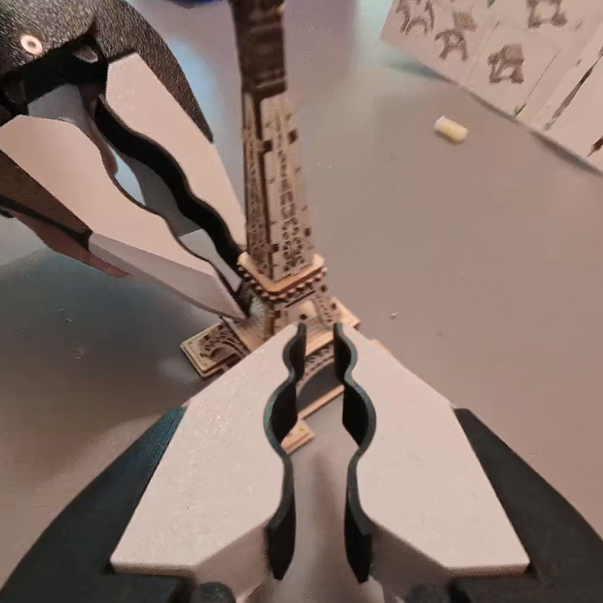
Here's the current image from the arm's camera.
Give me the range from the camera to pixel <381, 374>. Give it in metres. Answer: 0.103 m
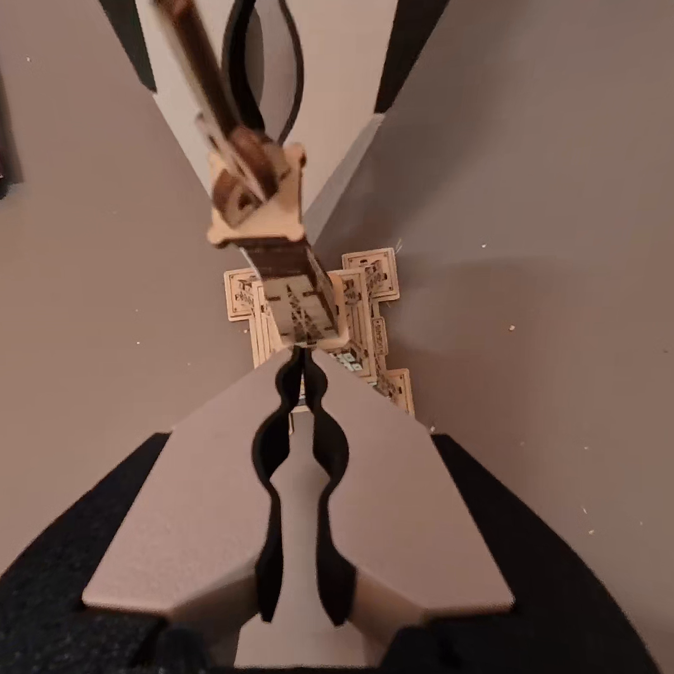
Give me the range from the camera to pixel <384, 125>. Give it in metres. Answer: 0.244 m
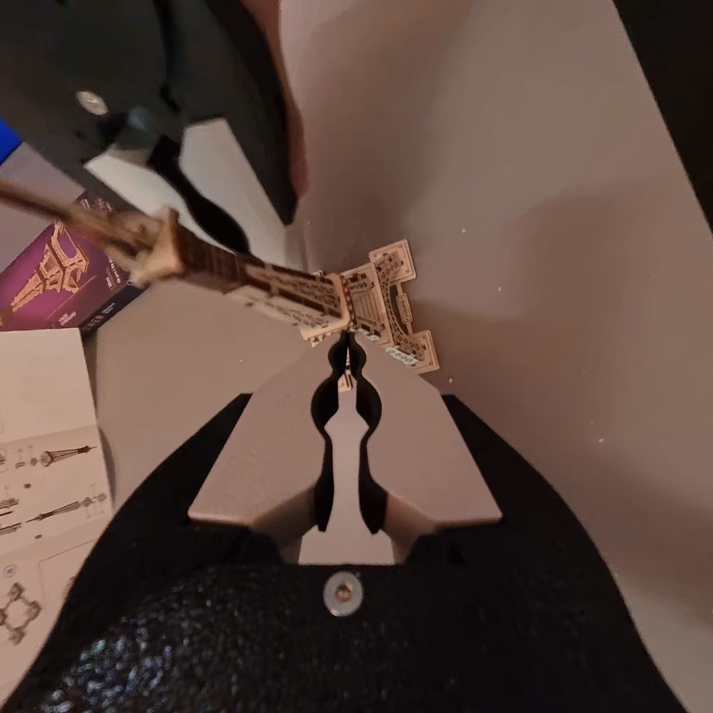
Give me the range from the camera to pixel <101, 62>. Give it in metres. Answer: 0.080 m
